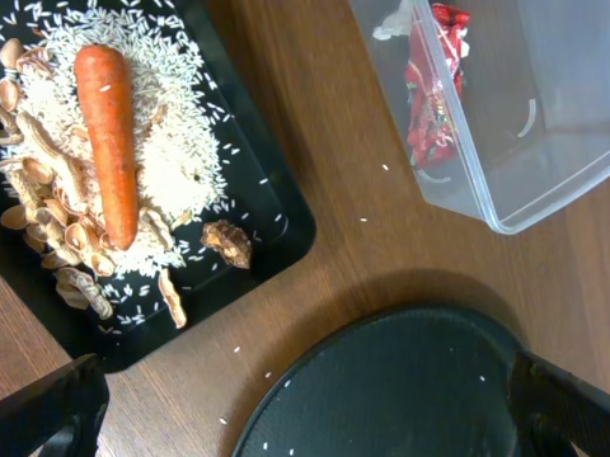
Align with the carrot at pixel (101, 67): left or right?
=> Left.
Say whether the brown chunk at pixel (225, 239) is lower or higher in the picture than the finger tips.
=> Higher.
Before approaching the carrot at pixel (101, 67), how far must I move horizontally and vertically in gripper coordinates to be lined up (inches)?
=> 5.0 inches left and 2.0 inches up.
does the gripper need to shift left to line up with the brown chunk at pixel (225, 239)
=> Yes.
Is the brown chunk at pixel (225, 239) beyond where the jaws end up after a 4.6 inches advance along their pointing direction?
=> Yes.
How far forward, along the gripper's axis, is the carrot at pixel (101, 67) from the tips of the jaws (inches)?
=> 7.7 inches.
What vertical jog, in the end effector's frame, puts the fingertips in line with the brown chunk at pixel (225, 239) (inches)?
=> 2.7 inches down.
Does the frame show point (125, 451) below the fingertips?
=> Yes.
